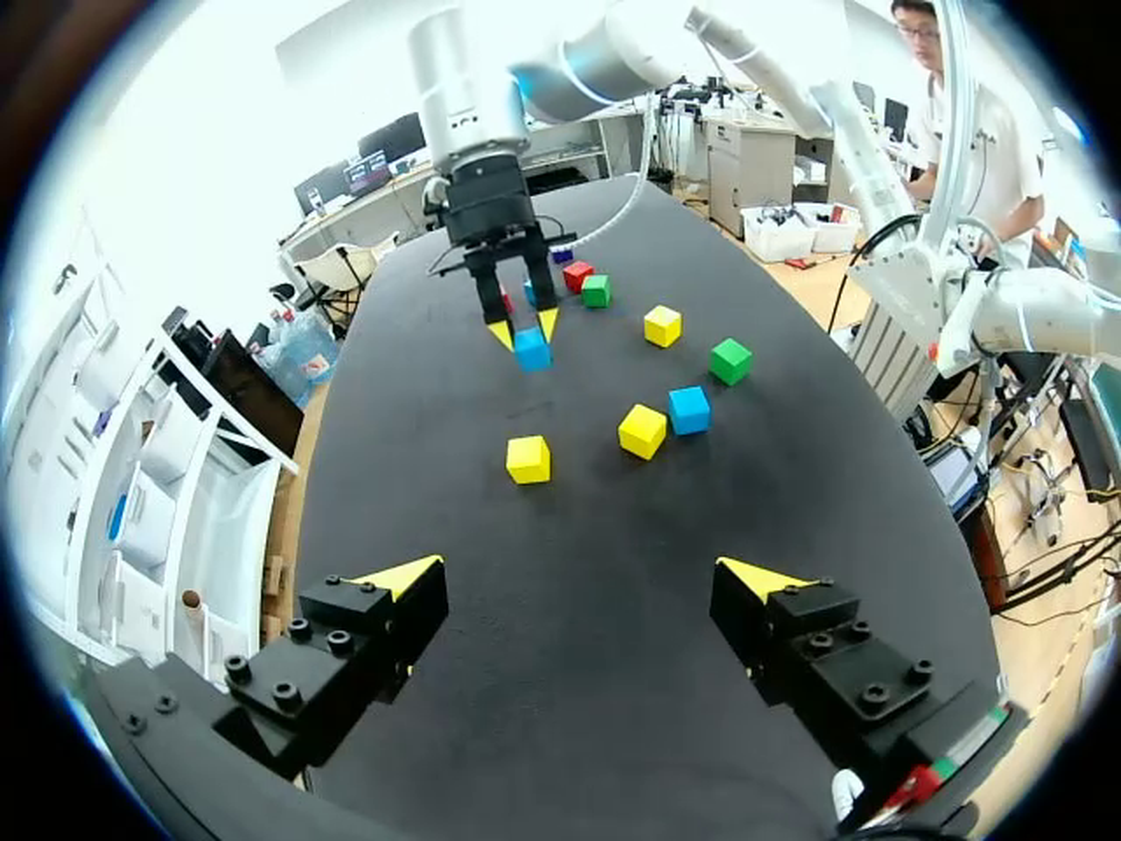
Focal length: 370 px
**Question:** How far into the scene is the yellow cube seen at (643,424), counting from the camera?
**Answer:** I'd say 30.6 cm.

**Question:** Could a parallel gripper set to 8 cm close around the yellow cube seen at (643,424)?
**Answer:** Yes

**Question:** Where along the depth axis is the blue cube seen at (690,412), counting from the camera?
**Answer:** About 30.5 cm.

